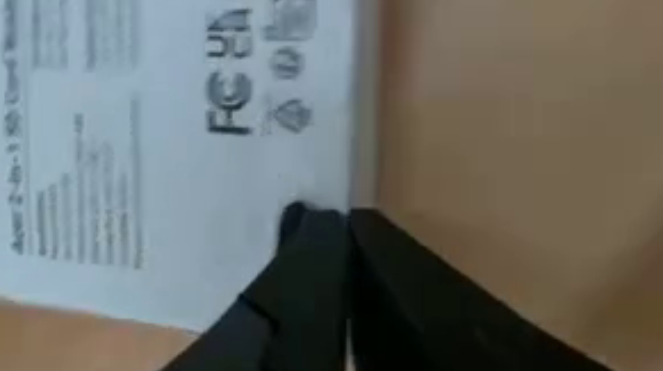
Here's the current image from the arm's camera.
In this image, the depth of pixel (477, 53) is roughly 4.5 inches.
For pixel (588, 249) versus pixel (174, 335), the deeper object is pixel (174, 335).
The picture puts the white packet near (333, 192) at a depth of 4.6 inches.
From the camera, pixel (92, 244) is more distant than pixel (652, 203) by 0.9 inches.
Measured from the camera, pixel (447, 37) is 4.5 inches away.
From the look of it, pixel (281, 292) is 3.1 inches from the camera.
